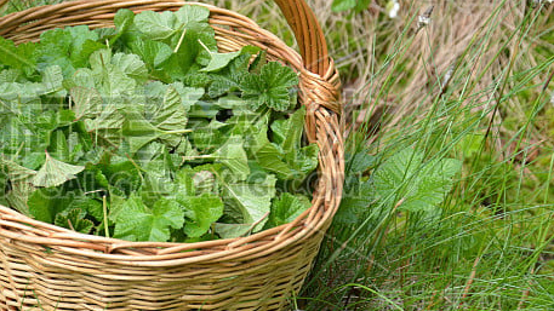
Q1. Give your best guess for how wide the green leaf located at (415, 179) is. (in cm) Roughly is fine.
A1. Approx. 7 cm

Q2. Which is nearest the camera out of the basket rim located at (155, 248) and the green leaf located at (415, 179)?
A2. The basket rim

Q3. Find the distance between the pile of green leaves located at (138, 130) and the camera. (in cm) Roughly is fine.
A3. Approx. 88 cm

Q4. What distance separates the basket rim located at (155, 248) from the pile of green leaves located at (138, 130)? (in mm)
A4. Approx. 145 mm

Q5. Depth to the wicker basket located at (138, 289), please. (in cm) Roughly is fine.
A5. Approx. 78 cm

